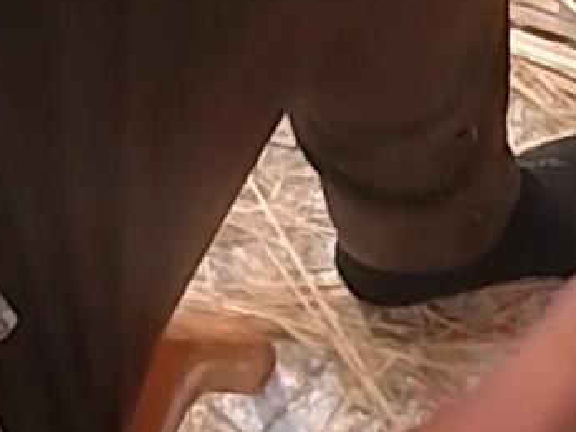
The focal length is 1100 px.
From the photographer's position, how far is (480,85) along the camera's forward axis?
21.95 inches

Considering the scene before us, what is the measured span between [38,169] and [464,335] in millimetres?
404

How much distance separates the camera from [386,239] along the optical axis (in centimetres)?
64.9

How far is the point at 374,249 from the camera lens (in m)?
0.661

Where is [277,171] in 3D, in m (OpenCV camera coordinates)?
(-0.006, -0.030, 0.761)

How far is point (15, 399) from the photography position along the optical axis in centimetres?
38.8

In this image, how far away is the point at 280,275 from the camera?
751mm

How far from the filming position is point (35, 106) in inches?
14.44

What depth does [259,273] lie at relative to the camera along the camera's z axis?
0.753 metres

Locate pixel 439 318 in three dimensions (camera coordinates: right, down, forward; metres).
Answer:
(0.100, 0.068, 0.723)

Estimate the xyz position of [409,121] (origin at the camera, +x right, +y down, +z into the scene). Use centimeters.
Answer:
(6.2, -4.7, 55.6)

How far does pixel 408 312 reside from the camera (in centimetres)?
72.9

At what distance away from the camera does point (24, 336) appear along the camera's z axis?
15.33 inches
